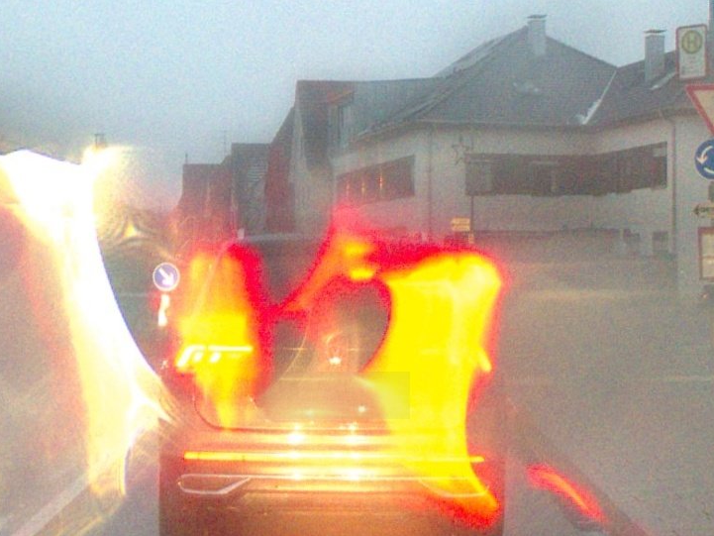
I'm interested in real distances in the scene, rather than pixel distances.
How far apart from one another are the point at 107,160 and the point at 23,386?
26.4 ft

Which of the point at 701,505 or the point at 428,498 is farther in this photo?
the point at 701,505

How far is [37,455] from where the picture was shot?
12.1 metres

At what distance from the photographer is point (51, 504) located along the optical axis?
9.75 metres

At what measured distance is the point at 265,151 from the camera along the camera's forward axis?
7.64 meters

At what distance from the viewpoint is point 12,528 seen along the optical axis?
890 centimetres

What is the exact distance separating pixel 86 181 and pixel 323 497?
60.3 feet

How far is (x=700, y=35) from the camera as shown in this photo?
23556 millimetres

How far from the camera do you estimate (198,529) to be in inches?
299

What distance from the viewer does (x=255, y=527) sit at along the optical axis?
756cm

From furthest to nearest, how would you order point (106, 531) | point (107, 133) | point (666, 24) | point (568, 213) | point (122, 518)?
point (568, 213) → point (107, 133) → point (666, 24) → point (122, 518) → point (106, 531)

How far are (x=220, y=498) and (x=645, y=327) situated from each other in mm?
16573

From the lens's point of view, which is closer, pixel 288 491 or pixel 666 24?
pixel 288 491

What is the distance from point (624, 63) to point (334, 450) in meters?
16.8

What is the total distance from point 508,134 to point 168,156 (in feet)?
151

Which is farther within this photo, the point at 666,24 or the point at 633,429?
the point at 666,24

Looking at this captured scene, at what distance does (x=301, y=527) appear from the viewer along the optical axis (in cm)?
754

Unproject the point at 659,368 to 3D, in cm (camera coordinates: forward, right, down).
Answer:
(1947, 361, 115)

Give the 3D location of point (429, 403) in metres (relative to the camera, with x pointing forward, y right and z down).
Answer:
(7.71, 0.34, 0.62)

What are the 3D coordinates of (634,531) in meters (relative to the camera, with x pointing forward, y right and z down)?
(9.15, 1.56, 1.42)

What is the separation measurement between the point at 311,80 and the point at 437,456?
5.93ft

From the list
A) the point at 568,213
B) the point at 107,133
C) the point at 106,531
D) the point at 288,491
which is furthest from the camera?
the point at 568,213

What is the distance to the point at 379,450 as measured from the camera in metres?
7.60
